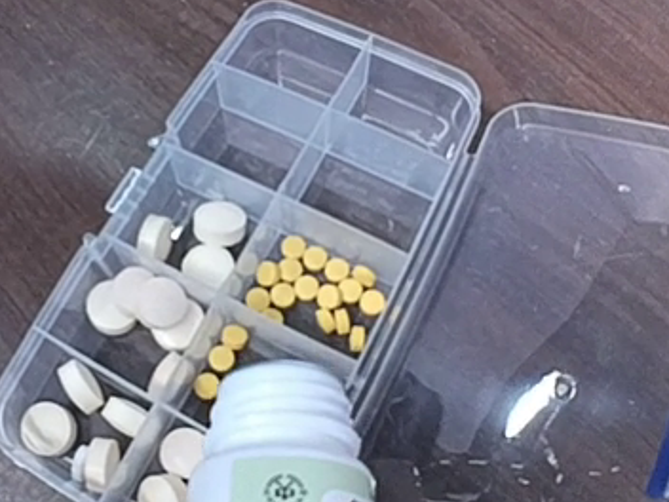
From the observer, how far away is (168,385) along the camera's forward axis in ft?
0.429

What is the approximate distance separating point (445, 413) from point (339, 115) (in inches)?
2.80

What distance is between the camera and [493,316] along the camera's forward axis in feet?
0.487

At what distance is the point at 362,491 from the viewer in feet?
0.291

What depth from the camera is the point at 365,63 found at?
156 mm

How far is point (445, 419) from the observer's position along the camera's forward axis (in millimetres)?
140

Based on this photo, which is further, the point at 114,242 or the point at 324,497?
the point at 114,242

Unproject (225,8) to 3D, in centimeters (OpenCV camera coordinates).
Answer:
(-3.2, -7.2, 18.0)

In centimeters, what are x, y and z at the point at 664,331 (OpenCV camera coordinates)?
(8.5, 2.1, 15.1)

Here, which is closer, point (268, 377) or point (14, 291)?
point (268, 377)

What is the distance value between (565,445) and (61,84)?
16.3 cm

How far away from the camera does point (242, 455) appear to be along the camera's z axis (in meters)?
0.086

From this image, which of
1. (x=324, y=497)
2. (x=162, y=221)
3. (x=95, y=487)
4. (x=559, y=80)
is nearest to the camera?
(x=324, y=497)

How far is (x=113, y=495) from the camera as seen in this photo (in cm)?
11.7

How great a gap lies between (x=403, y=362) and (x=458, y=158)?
49 mm

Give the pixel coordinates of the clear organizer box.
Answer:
(57, 362)

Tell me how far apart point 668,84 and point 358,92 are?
104mm

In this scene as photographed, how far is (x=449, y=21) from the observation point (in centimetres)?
18.3
